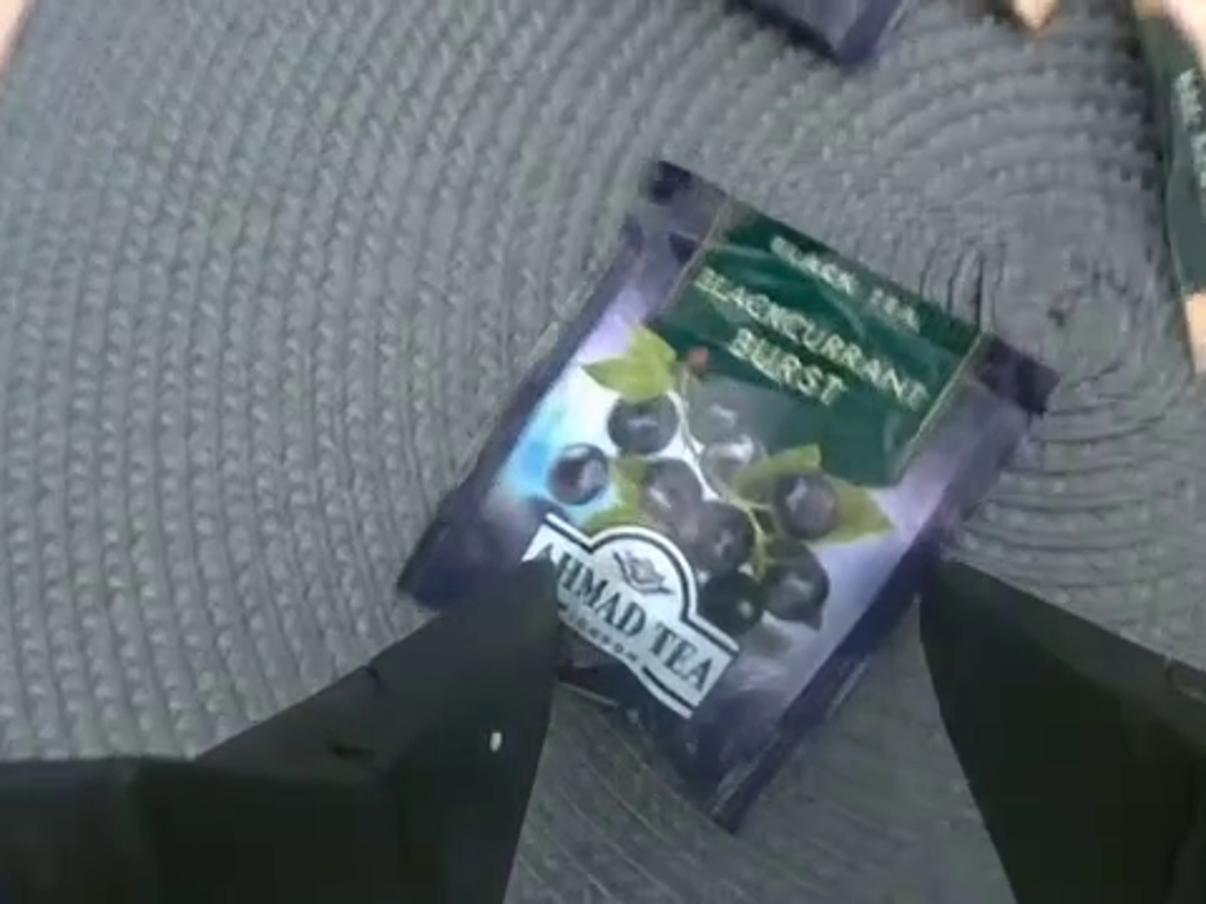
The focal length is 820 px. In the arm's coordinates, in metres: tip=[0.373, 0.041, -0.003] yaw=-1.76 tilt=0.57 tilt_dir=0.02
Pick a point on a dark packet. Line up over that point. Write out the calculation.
Dark packet: at (765, 423)
Going straight down, the gripper lands at: (749, 594)
Gap right in the image ≈ 0.003 m
Gap up in the image ≈ 0.023 m
Image right, in the arm's axes = (cos(yaw), sin(yaw)) = (cos(-1.76), sin(-1.76)) = (-0.188, -0.982)
Image up, in the arm's axes = (-sin(yaw), cos(yaw)) = (0.982, -0.188)
Move = gap right * image right + gap up * image up = 0.003 * (-0.188, -0.982) + 0.023 * (0.982, -0.188) = (0.022, -0.007) m
New position = tip + move = (0.373, 0.041) + (0.022, -0.007) = (0.395, 0.034) m
Distance to move = sqrt(0.022^2 + (-0.007)^2) = 0.023 m
Lined up before the move (within 0.02 m)? 0.023 >= 0.02, so no
